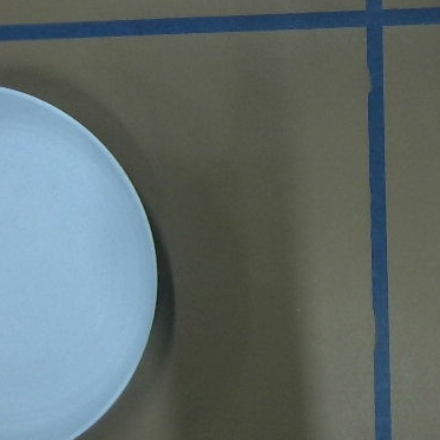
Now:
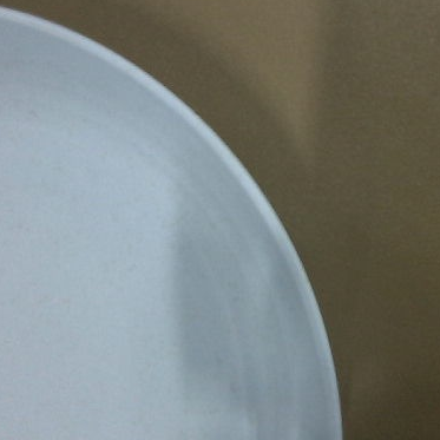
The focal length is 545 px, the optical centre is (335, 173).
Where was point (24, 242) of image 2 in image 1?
[1, 193]
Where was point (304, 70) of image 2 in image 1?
[121, 86]
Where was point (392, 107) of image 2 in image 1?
[164, 96]
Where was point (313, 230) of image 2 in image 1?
[139, 160]
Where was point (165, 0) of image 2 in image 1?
[49, 66]
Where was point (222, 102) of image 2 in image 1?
[85, 108]
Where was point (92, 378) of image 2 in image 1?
[46, 252]
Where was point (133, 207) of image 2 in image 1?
[51, 165]
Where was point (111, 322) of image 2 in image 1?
[51, 223]
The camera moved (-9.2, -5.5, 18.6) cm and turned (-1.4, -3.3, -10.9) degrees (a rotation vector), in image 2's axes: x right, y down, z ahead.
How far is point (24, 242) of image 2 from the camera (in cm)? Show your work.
Match in image 1: (1, 193)
Lens distortion: small
With the camera's turn undone = (1, 193) rotated by (1.4, 3.3, 10.9) degrees = (46, 121)
Shift in y = 121 − 242 = -121 px
Pixels from centre = 121 − 173 = -52 px
Depth = (focal length × move down − pixels from centre × move ahead) ÷ shift = (545 × (-5.5) − (-52) × 18.6) ÷ (-121) = (-2997.5 − (-967.2)) ÷ (-121) = -2030.3 ÷ (-121) = 16.8 cm
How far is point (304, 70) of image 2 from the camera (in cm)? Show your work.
Match in image 1: (121, 86)
Lens distortion: small
With the camera's turn undone = (121, 86) rotated by (1.4, 3.3, 10.9) degrees = (176, 39)
Shift in x = 176 − 304 = -128 px
Pixels from centre = 176 − 335 = -159 px
Depth = (focal length × move right − pixels from centre × move ahead) ÷ shift = (545 × (-9.2) − (-159) × 18.6) ÷ (-128) = (-5014 − (-2957.4)) ÷ (-128) = -2056.6 ÷ (-128) = 16.1 cm
